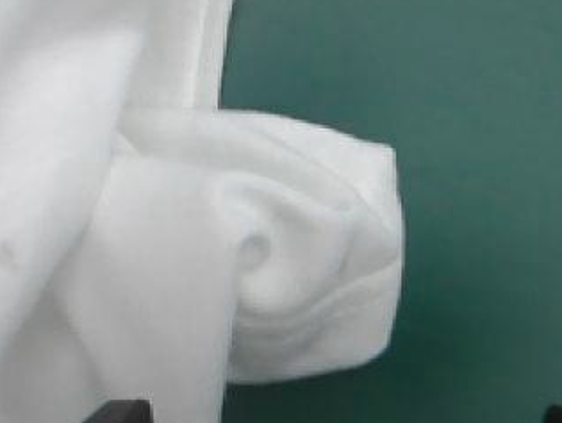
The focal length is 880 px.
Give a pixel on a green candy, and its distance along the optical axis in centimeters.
I don't see any green candy in this image.
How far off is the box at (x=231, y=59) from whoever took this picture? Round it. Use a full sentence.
I can't see the box here.
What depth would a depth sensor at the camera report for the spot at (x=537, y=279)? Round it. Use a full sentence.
The spot at (x=537, y=279) sits 16 cm from the camera.
